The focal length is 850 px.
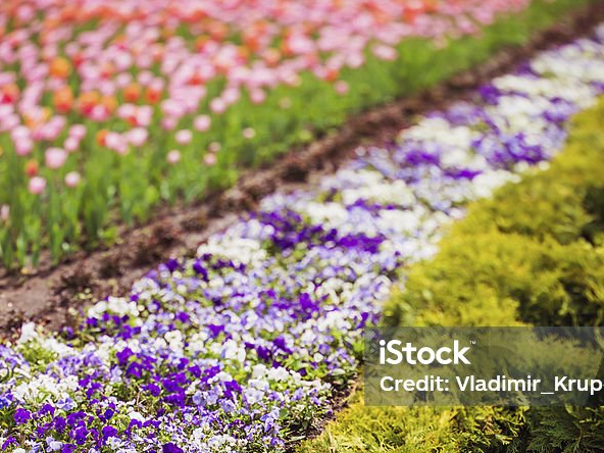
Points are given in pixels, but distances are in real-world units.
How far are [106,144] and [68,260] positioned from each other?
35.9 inches

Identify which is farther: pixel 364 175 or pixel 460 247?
pixel 364 175

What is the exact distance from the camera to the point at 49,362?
4504 millimetres

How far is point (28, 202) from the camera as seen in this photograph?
19.1ft

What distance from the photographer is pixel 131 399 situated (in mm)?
4273

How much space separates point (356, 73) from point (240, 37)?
162cm

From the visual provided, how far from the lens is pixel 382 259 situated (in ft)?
19.3

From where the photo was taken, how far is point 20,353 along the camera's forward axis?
4.59 meters

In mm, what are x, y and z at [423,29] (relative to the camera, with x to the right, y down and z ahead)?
(1548, -2513, 10964)

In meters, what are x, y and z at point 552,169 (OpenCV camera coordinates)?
(2.08, -0.47, 7.17)

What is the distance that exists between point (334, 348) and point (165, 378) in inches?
41.1

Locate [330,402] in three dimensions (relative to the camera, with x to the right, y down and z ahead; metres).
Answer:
(0.15, 0.94, 4.50)

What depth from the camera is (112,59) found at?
8.11m

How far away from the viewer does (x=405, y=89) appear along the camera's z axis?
9485 millimetres

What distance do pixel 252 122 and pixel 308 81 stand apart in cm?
138

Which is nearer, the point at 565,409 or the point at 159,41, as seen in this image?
the point at 565,409

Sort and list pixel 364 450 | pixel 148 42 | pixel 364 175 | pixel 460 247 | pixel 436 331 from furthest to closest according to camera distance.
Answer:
pixel 148 42, pixel 364 175, pixel 460 247, pixel 436 331, pixel 364 450

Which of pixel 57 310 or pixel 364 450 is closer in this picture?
pixel 364 450

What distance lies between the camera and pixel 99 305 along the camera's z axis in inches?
199

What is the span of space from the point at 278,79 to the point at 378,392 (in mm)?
4746

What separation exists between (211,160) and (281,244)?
1.06 metres

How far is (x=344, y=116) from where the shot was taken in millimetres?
8540

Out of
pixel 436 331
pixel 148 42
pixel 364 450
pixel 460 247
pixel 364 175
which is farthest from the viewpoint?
pixel 148 42
